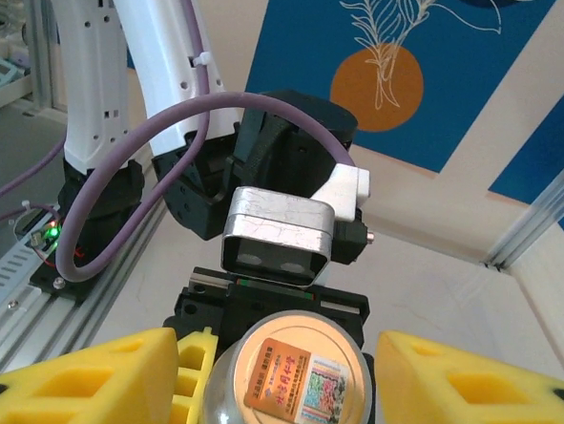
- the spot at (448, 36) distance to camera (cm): 60.3
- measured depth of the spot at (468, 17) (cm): 58.5
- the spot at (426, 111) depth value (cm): 67.9
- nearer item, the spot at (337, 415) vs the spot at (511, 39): spot at (337, 415)
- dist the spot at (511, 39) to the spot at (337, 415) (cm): 69.1
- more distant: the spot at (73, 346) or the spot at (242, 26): spot at (242, 26)
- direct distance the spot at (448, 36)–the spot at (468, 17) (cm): 3.6
